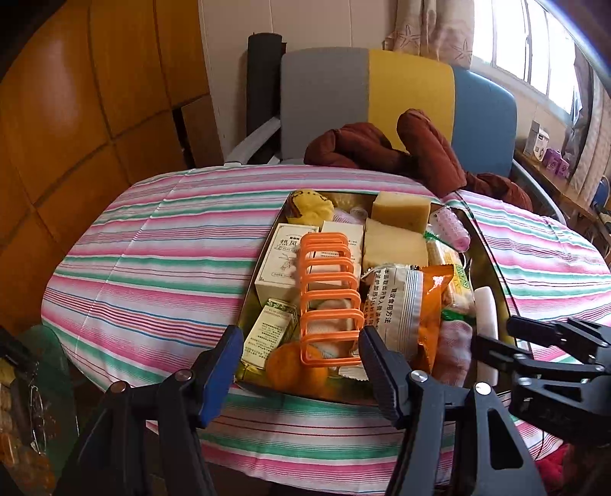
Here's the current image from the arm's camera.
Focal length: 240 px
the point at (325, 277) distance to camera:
19.7 cm
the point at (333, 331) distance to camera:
16.9 cm
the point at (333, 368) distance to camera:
16.6 cm
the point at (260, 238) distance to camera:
33.3 cm
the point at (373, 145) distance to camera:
44.9 cm
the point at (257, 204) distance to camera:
39.4 cm
